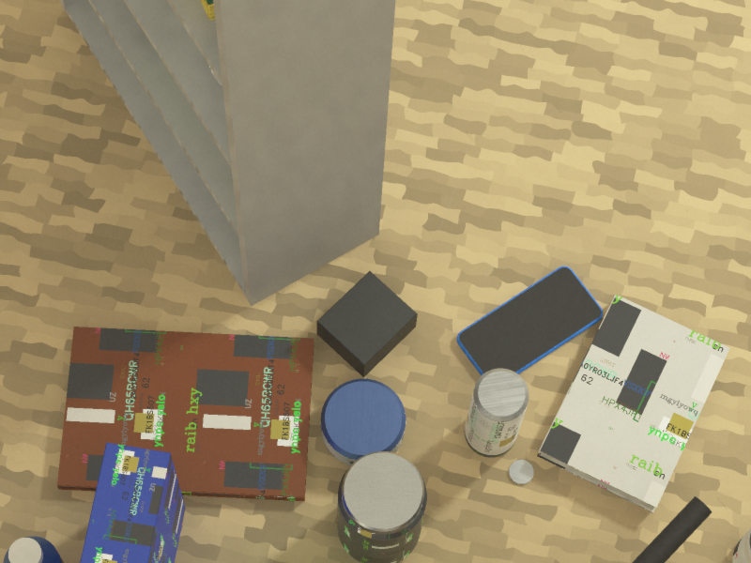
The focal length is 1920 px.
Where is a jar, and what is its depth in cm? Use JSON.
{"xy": [380, 508], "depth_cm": 177.4}
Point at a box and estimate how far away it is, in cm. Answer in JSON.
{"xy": [366, 324], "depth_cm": 194.4}
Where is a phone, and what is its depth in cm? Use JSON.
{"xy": [530, 324], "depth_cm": 198.3}
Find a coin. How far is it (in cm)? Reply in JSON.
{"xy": [521, 472], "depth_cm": 193.3}
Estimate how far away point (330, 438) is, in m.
1.907
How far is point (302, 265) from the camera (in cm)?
197.2
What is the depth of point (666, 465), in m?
1.920
